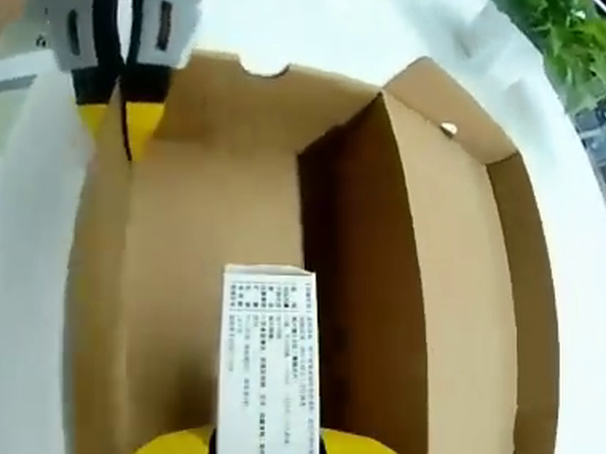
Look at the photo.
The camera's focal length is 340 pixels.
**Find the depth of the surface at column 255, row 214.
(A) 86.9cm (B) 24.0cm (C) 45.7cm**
B

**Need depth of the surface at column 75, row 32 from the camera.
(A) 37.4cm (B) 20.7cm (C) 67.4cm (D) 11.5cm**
D

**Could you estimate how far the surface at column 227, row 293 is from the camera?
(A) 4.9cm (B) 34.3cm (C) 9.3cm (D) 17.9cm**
C

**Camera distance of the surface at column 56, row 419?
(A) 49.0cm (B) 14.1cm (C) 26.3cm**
B

